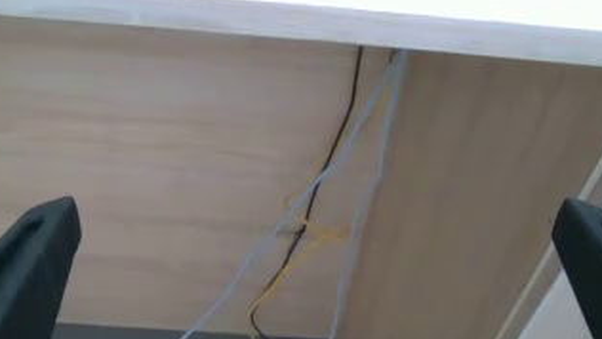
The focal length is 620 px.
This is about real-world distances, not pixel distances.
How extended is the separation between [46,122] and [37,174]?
10.6 centimetres

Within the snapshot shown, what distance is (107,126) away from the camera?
0.929 metres

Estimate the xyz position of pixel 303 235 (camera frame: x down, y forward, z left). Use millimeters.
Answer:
(111, 1051, -4)

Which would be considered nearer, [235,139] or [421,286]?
[421,286]

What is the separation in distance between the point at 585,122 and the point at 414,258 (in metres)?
0.363

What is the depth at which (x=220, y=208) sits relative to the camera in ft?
3.353

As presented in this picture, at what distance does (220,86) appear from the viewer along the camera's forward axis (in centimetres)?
88.4

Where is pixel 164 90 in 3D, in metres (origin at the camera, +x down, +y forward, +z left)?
(-0.107, 0.890, 0.189)

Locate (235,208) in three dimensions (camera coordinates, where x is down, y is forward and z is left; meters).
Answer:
(0.065, 1.021, 0.107)

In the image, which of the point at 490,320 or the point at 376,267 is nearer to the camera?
the point at 490,320

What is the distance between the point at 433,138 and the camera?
0.704 metres

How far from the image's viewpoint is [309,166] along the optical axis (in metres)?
0.964

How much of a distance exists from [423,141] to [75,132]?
1.678 feet

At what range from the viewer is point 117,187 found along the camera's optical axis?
1001 mm

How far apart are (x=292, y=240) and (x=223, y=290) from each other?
0.183 m

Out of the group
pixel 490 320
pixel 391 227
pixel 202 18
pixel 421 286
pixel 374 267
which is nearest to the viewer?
pixel 202 18

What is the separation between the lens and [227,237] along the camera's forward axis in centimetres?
106.3

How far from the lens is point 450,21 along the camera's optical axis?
11.06 inches

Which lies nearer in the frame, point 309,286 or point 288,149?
point 288,149

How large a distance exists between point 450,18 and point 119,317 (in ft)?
3.524

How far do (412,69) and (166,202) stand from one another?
0.445 m

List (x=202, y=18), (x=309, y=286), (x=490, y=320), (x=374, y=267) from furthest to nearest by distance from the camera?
(x=309, y=286) > (x=374, y=267) > (x=490, y=320) > (x=202, y=18)

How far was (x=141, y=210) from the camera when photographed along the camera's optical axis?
103.0 centimetres
